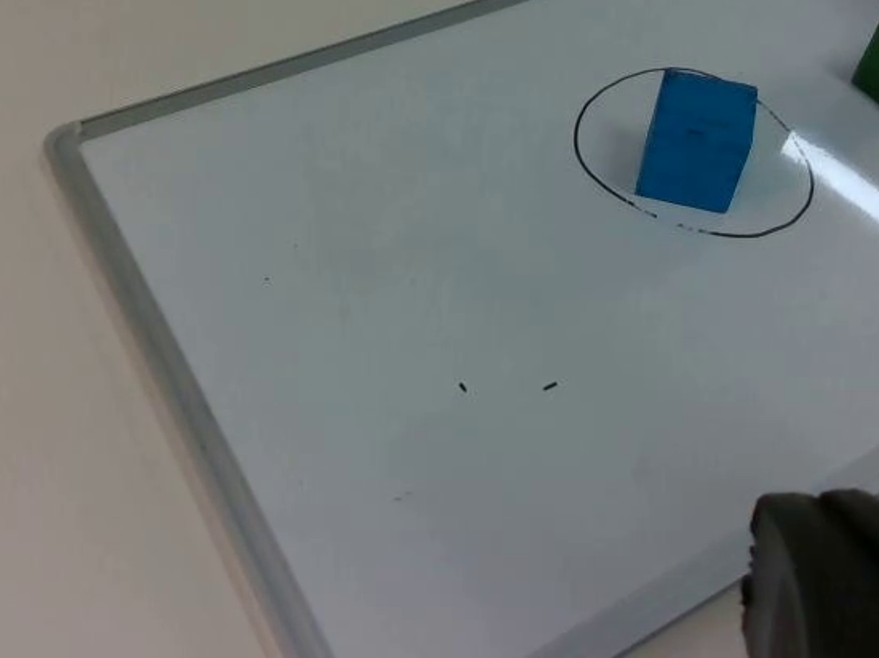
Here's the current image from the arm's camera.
If the drawn circle at (x=688, y=219) must leave the photo by the nearest side, which way does it travel, left or right?
a) left b) right
-> b
Relative to the drawn circle at (x=688, y=219), is steering to the left a move away from or toward it?
a) away from b) toward
-> a
If someone blew on the black hand-drawn circle at (x=812, y=182) from the side facing away from the middle of the photo, which way would it drift in the image, left or right?
a) right b) left
-> b
